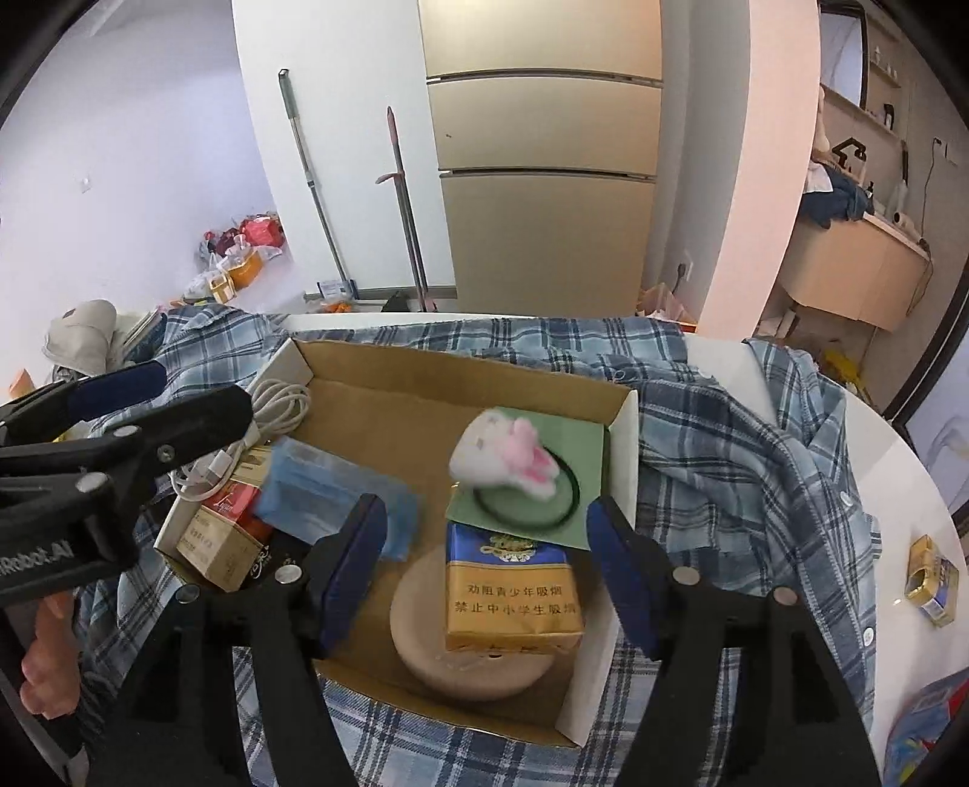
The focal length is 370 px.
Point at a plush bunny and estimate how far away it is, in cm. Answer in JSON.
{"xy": [505, 458], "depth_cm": 16.4}
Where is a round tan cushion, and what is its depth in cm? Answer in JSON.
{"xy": [424, 653], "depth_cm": 13.6}
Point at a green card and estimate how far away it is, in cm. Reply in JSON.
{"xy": [581, 448], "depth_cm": 20.2}
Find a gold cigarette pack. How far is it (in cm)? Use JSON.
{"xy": [512, 590], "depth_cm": 13.2}
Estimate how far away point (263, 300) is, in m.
1.863
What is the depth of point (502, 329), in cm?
30.6
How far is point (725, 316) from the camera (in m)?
1.004
